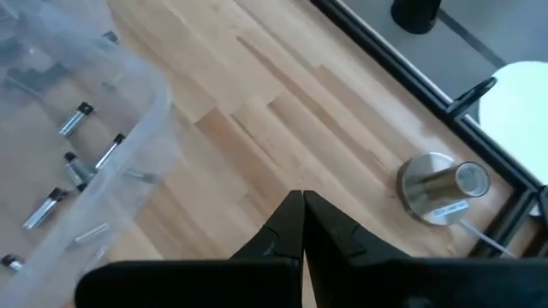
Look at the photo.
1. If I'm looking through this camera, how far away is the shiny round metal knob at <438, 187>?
The camera is 34 cm from the shiny round metal knob at <438, 187>.
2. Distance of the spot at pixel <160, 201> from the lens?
I'd say 34 cm.
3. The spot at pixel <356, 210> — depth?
Somewhere near 37 cm.
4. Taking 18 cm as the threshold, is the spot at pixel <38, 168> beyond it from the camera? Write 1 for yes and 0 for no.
1
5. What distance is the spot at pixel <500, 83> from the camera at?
The spot at pixel <500, 83> sits about 71 cm away.
